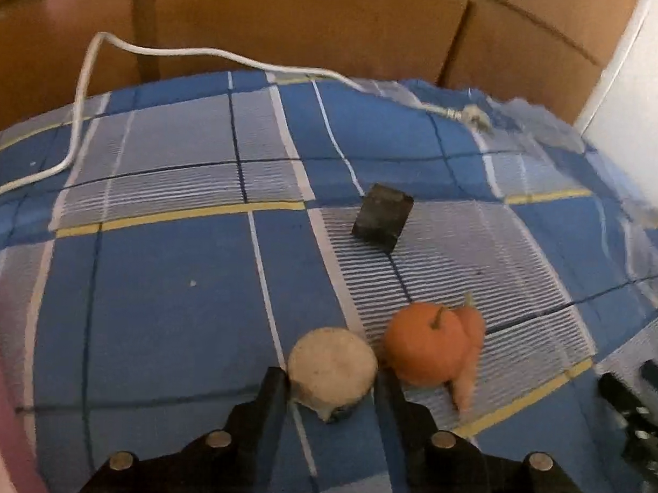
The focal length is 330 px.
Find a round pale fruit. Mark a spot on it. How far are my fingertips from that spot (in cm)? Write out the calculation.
Where the fingertips would meet: pixel (328, 375), depth ≈ 13.1 cm
Round pale fruit: pixel (333, 370), depth ≈ 12.1 cm
Forward = object depth − fingertip depth = 12.1 − 13.1 = -1.0 cm
Right of the fingertips ≈ 0.2 cm
Down from the fingertips ≈ -0.4 cm
Total distance = √(forward² + right² + down²) = √((-1.0)² + 0.2² + (-0.4)²) = 1.1 cm
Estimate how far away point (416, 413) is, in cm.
8.7
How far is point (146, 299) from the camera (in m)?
0.150
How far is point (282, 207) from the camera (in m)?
0.202
